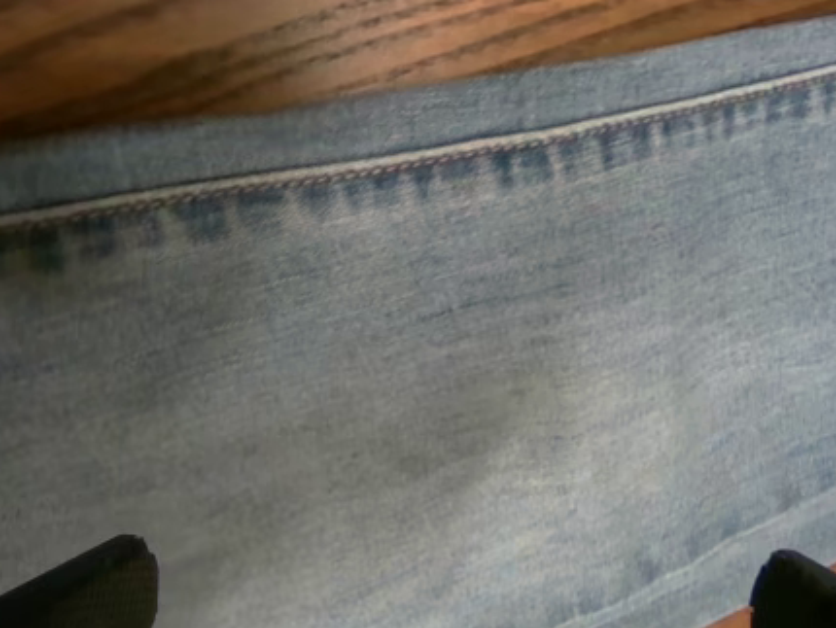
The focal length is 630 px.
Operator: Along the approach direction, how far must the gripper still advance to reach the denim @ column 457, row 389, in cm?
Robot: approximately 7.7 centimeters
